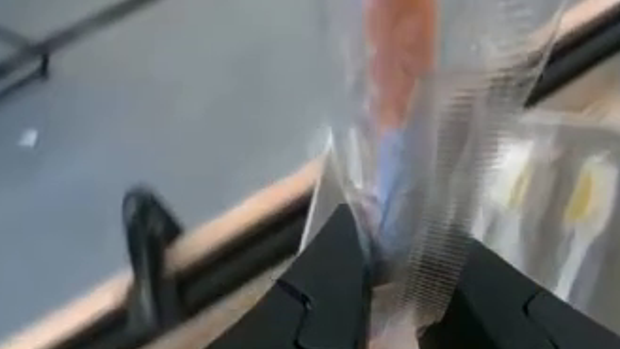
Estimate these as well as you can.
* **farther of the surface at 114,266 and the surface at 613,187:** The surface at 114,266.
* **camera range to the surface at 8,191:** 4.8 feet.
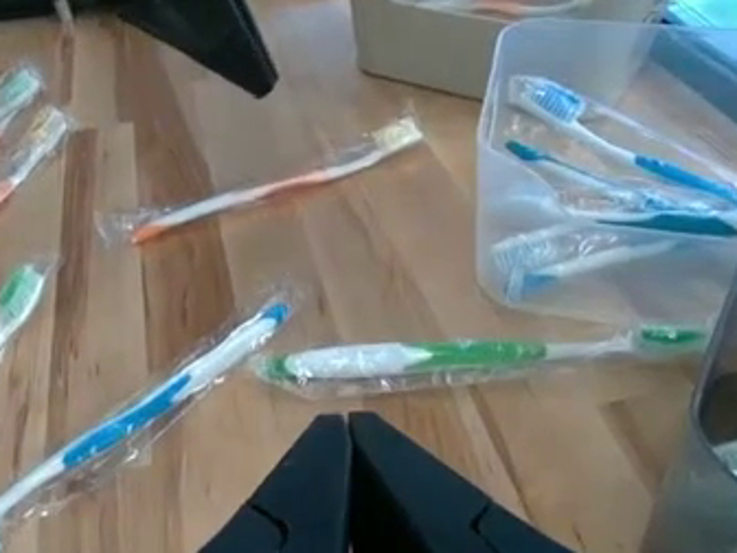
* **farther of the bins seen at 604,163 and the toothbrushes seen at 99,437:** The bins.
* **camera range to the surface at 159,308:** 1.1 feet.
